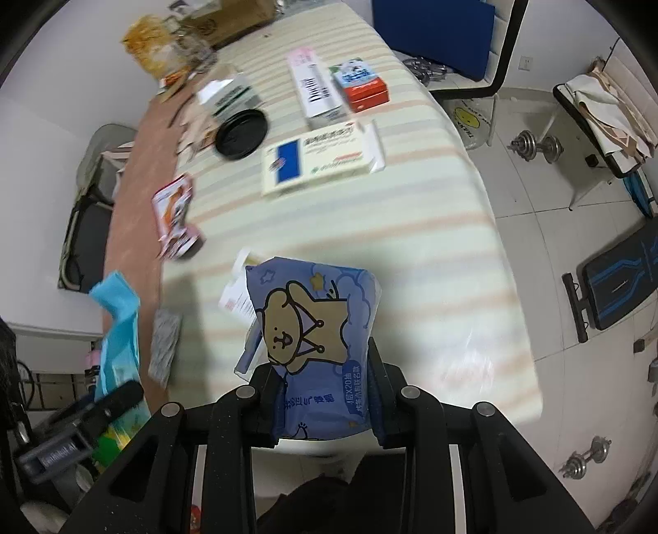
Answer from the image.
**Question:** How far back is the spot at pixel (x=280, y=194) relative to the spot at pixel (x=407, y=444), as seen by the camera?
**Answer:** Approximately 20.0 centimeters.

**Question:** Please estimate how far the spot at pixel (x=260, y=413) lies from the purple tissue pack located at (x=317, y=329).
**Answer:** Approximately 3.7 centimeters.

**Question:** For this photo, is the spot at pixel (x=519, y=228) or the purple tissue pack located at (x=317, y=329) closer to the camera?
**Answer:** The purple tissue pack located at (x=317, y=329).

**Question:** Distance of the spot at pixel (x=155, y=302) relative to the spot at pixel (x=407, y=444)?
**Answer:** Approximately 36.1 centimeters.

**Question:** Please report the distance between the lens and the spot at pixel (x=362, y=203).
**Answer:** Approximately 23.2 centimeters.

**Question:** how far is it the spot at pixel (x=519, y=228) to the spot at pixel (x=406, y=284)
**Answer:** Approximately 99.8 centimeters.

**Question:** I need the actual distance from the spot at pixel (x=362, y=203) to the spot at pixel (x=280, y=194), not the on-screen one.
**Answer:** Approximately 9.3 centimeters.

